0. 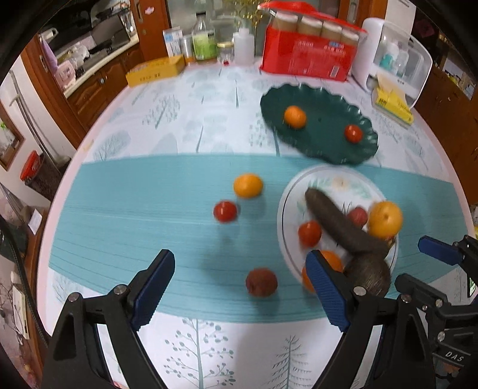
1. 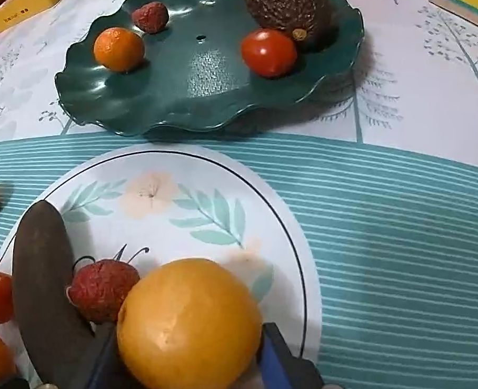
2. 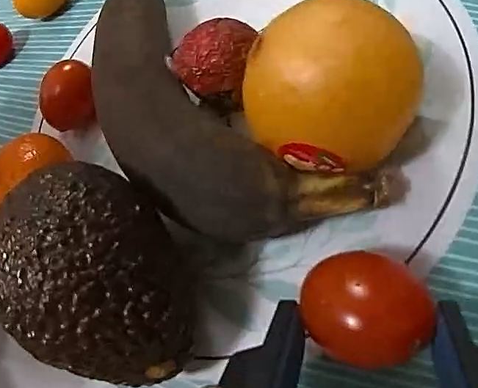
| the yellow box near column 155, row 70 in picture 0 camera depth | 41 cm |
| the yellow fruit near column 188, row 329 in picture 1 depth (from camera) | 9 cm |
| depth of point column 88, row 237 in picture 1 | 17 cm |
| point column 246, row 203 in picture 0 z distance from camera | 23 cm |
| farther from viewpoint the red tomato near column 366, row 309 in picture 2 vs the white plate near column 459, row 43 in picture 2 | the white plate |
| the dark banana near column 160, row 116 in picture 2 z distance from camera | 14 cm |
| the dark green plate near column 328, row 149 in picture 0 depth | 27 cm |
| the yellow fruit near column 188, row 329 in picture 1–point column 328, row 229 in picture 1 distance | 9 cm |
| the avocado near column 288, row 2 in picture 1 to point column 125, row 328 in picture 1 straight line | 21 cm |
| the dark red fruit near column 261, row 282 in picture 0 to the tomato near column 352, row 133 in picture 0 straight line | 29 cm |
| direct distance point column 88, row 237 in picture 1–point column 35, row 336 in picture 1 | 7 cm |
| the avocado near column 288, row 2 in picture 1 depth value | 18 cm |
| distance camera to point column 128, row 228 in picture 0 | 22 cm |
